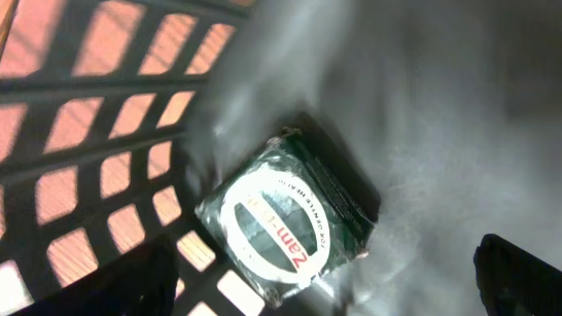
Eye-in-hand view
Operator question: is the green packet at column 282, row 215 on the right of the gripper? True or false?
false

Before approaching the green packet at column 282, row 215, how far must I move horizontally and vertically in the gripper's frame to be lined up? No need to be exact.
Shift 2 cm to the left and 3 cm down.

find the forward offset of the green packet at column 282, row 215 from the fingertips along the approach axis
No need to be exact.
That'd be 6 cm.

